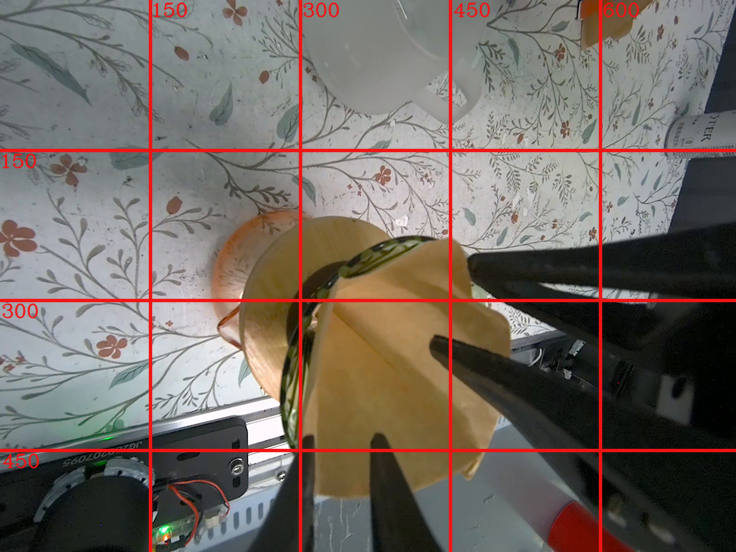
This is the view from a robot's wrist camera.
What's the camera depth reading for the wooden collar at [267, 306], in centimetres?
13.6
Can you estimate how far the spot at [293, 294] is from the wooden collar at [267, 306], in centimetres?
1.2
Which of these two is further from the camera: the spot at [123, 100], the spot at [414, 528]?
spot at [123, 100]
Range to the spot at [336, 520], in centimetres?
33.8
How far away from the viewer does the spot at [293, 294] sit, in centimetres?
14.1
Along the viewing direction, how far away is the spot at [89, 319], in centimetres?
18.2
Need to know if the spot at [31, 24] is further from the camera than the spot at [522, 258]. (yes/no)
Yes
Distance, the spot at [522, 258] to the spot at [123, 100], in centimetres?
22.1
